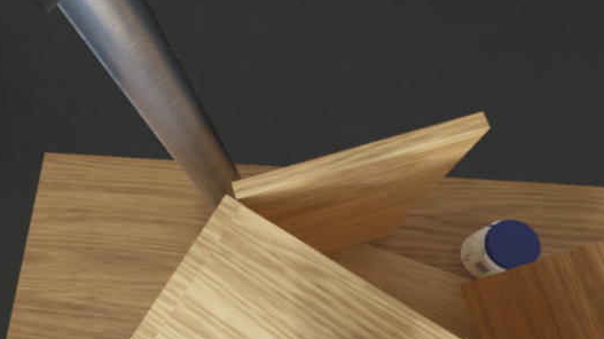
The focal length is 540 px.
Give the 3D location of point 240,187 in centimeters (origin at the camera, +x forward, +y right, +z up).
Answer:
(42.1, -4.9, -1.4)

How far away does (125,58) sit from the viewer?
363 mm

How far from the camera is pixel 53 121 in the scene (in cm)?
187.4

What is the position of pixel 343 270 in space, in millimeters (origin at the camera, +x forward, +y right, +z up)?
(404, 29, -74)

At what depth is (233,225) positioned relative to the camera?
412 millimetres

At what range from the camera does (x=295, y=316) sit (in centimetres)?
39.3

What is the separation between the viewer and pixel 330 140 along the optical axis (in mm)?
1869

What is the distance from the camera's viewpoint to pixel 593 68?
6.419ft

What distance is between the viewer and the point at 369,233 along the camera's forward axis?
0.803 meters

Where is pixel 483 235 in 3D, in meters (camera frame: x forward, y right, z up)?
(0.802, 0.248, -0.092)

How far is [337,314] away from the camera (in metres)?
0.395

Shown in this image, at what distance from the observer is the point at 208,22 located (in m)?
1.999
